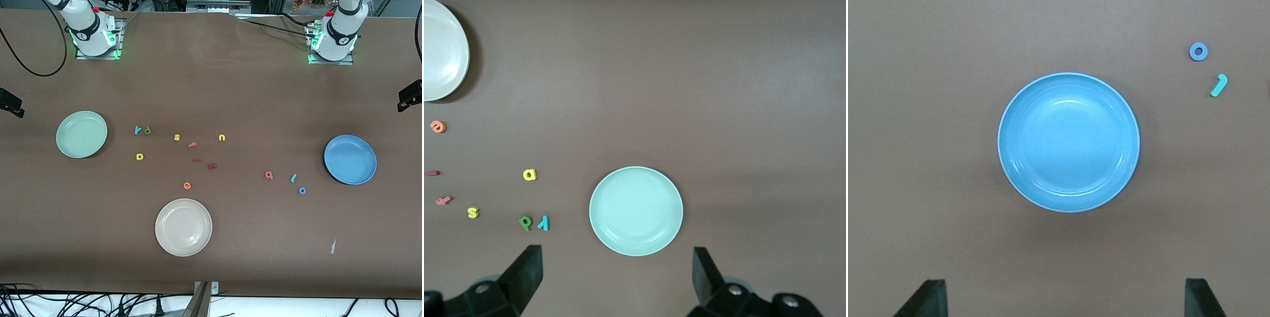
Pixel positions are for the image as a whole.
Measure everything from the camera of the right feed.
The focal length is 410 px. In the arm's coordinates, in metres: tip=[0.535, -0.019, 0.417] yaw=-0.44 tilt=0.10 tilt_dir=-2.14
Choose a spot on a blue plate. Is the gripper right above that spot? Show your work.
Blue plate: at (1070, 142)
Going straight down, the gripper lands at: (1089, 124)
Gap right in the image ≈ -0.027 m
Gap up in the image ≈ -0.025 m
Image right, in the arm's axes = (cos(yaw), sin(yaw)) = (cos(-0.44), sin(-0.44)) = (0.905, -0.426)
Image up, in the arm's axes = (-sin(yaw), cos(yaw)) = (0.426, 0.905)
Move = gap right * image right + gap up * image up = -0.027 * (0.905, -0.426) + (-0.025) * (0.426, 0.905) = (-0.035, -0.011) m
Goal = tip + move = (0.535, -0.019) + (-0.035, -0.011) = (0.500, -0.030) m
Length of the move = sqrt((-0.035)^2 + (-0.011)^2) = 0.037 m
Lined up (within 0.02 m)? 0.037 >= 0.02, so no
